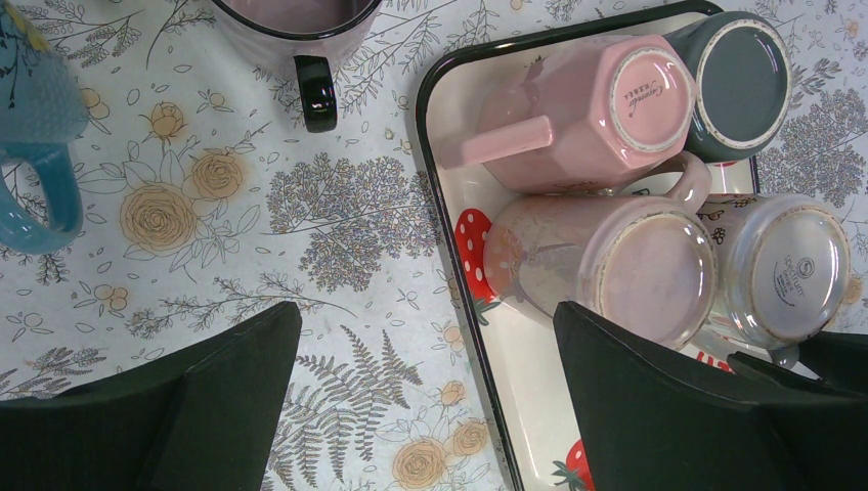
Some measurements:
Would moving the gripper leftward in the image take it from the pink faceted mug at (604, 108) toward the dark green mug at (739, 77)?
No.
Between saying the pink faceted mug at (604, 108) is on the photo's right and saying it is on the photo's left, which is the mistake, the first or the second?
The second.
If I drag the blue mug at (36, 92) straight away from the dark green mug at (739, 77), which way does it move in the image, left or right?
Left.
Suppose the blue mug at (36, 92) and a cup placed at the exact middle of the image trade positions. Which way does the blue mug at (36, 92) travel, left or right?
Right.
